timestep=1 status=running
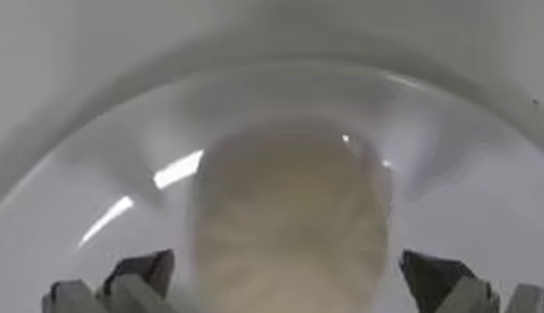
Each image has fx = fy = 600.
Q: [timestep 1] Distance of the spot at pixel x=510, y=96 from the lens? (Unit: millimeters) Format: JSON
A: {"answer_mm": 278}
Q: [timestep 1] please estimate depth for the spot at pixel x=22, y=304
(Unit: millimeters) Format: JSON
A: {"answer_mm": 247}
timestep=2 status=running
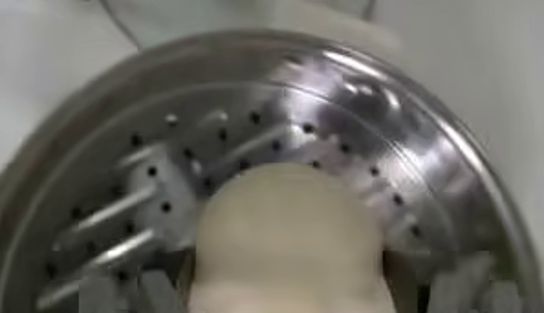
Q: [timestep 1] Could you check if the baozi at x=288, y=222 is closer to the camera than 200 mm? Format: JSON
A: {"answer": false}
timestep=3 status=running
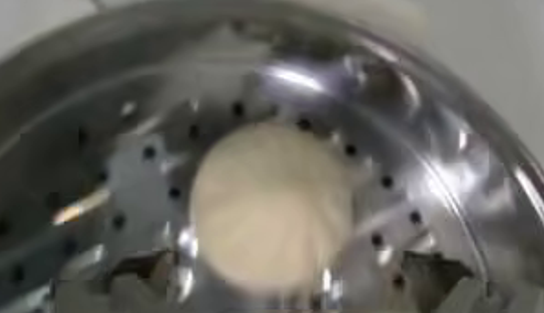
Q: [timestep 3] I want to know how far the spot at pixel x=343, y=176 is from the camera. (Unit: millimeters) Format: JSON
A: {"answer_mm": 277}
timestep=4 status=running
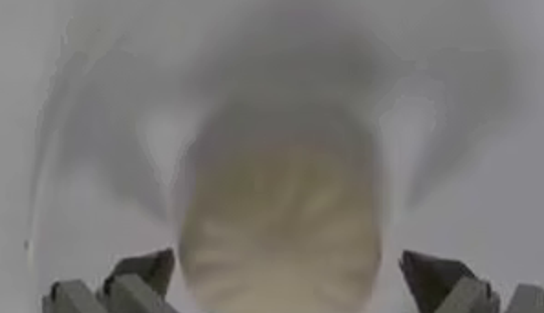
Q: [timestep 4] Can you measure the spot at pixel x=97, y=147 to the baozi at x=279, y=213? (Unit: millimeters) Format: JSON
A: {"answer_mm": 78}
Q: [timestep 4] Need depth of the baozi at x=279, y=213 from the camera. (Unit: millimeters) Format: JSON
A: {"answer_mm": 244}
